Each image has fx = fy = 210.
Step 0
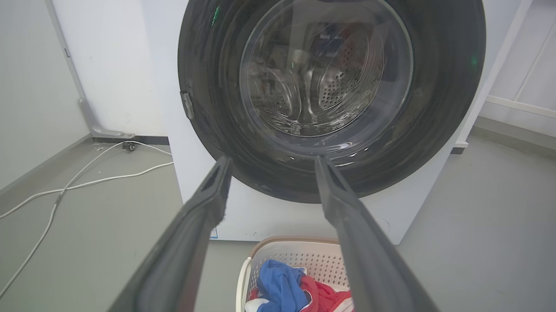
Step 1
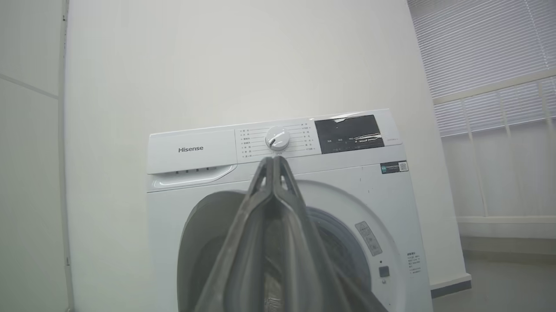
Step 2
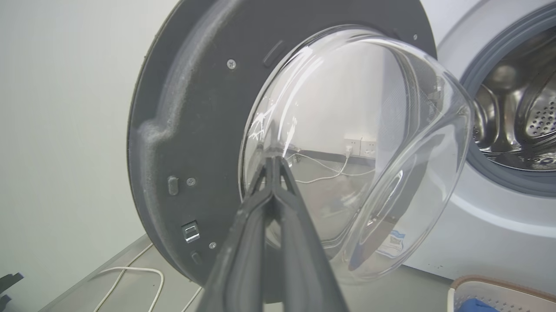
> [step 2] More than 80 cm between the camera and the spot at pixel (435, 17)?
Nope
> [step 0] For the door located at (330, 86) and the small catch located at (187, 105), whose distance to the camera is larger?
The door
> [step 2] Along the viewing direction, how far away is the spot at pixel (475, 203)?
44.7 cm
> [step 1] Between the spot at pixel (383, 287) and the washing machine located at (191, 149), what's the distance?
54.5 cm
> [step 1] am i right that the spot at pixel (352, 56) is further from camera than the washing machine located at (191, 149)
Yep
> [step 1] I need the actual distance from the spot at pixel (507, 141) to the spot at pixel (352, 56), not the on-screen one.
114.7 cm
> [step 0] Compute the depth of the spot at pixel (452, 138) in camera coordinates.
43.5 cm
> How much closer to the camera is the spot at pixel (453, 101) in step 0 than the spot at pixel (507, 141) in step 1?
92.9 cm
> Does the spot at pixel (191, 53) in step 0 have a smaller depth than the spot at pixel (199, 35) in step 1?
Yep
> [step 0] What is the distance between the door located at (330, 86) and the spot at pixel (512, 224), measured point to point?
91.8 cm
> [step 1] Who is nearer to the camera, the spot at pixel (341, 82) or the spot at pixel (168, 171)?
The spot at pixel (168, 171)
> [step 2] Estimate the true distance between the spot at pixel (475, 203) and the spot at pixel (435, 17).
39.5 cm
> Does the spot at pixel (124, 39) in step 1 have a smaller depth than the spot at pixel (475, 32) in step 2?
Nope
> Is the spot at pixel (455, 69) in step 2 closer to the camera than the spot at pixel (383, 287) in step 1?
Yep
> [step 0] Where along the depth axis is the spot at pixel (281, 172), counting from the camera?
44.5 cm
